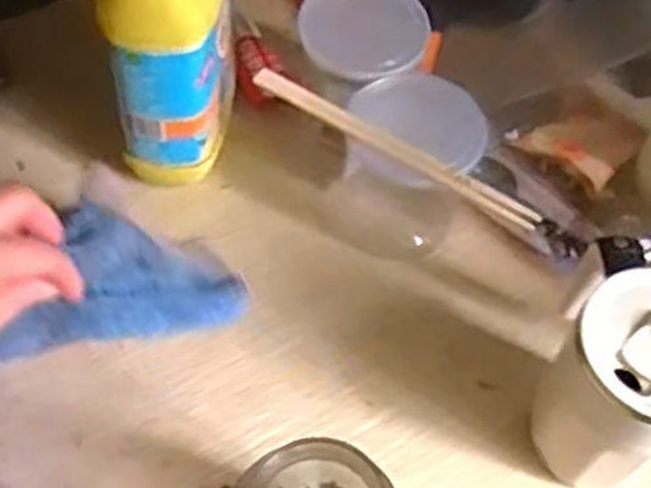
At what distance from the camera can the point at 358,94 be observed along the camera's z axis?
621 mm

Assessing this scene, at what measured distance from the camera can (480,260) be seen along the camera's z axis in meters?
0.666

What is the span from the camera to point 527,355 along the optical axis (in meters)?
0.636

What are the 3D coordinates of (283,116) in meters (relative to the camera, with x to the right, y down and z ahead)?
(-0.032, -0.096, 0.723)

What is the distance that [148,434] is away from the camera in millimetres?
589

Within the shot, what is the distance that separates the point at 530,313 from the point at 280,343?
175mm

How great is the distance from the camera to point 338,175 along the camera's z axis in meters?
0.697

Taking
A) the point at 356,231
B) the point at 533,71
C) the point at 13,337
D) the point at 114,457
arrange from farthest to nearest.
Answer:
the point at 533,71 → the point at 356,231 → the point at 114,457 → the point at 13,337

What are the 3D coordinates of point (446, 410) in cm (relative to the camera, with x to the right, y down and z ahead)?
(7.7, 10.6, 60.8)

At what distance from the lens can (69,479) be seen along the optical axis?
0.573 meters

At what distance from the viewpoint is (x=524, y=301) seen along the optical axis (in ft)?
2.170

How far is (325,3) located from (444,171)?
158 mm

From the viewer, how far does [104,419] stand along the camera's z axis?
1.938 feet

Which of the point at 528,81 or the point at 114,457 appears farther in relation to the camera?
the point at 528,81

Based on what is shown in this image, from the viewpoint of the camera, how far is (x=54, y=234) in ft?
1.663

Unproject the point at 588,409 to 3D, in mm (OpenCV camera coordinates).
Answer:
(139, 87, 498)

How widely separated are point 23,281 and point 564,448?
0.311 metres

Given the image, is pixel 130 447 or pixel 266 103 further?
pixel 266 103

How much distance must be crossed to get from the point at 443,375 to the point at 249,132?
0.767 feet

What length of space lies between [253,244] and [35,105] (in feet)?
0.671

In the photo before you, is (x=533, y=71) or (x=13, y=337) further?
(x=533, y=71)

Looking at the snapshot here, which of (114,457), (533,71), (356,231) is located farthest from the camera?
(533,71)

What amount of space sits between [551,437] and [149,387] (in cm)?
24.8
